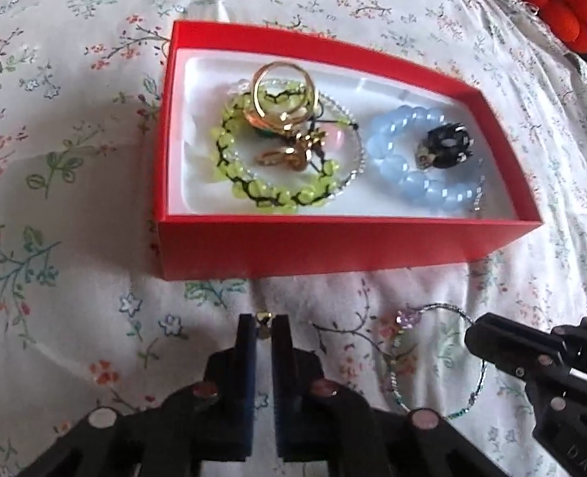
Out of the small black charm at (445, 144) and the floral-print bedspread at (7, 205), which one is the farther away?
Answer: the small black charm
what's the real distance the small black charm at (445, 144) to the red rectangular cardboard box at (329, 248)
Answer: 90 mm
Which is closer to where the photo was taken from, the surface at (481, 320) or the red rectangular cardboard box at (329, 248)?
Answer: the red rectangular cardboard box at (329, 248)
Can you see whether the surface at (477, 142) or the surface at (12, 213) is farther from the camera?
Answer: the surface at (477, 142)
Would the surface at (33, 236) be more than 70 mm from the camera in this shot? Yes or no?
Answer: yes
